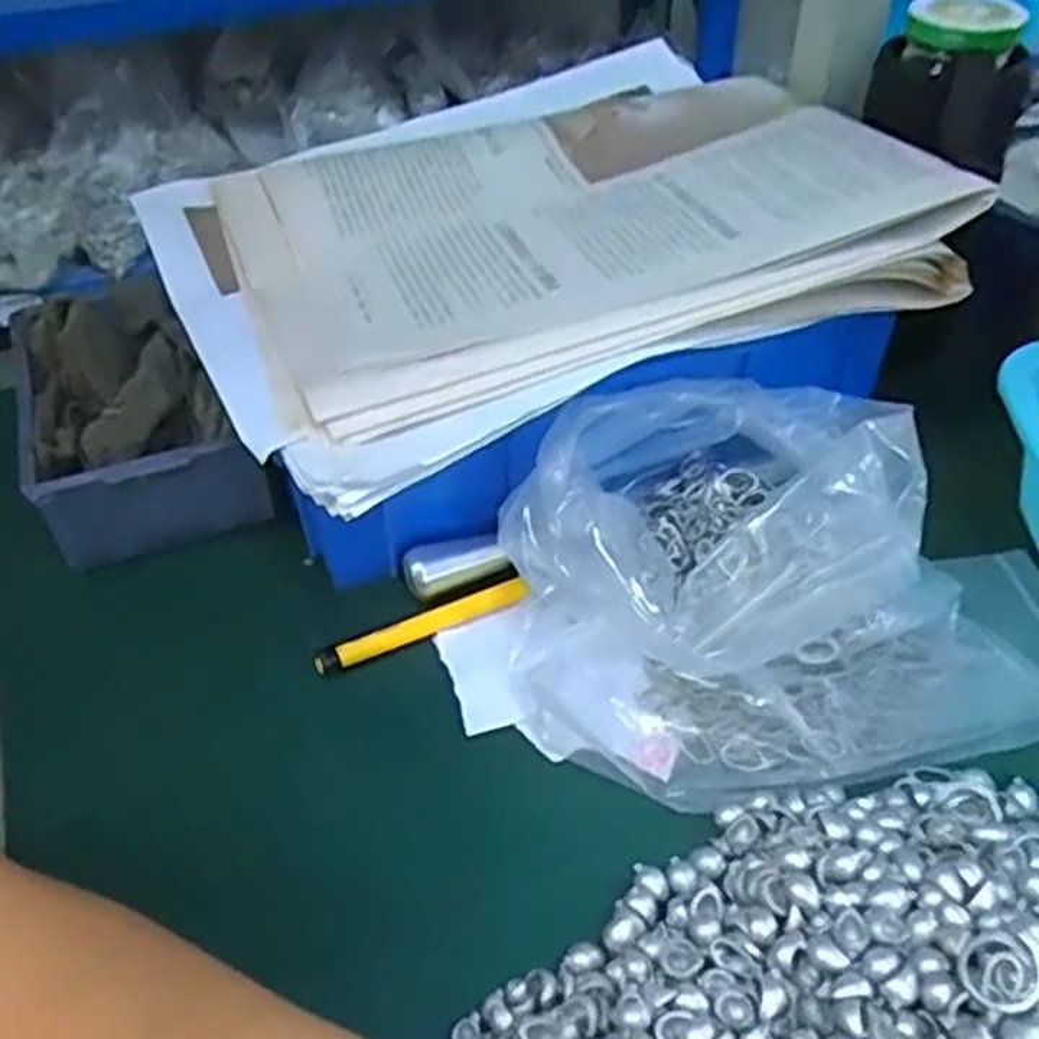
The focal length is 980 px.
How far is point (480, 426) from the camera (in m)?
0.404
